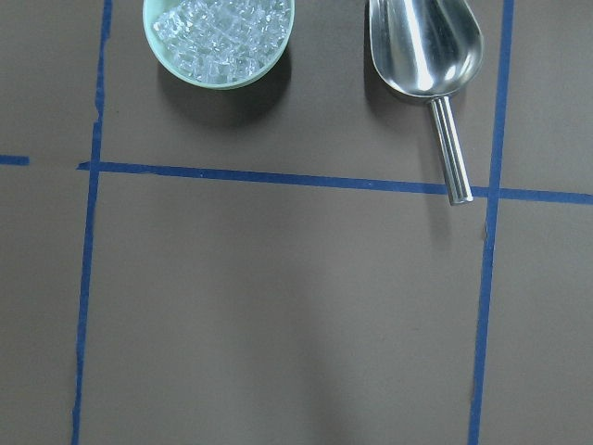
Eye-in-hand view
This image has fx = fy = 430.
how far the spot at column 195, row 280 from the spot at column 138, row 54
Use mm. Reply in plain English.

Close to 239 mm.

depth of the spot at column 81, row 208
Use mm. Reply in plain English.

I'd estimate 443 mm.

Estimate, in the real 3D scene, the distance from the spot at column 216, row 132 to the spot at column 81, row 208. Use mm. Reply in plain English.

About 162 mm.

Now find how far the spot at column 529, row 121 is from the spot at column 268, row 184. Use mm. Reply in plain English.

Straight line: 260 mm.

How far back from the lens is the spot at column 216, row 132? Use mm. Reply in plain English.

That's 433 mm.

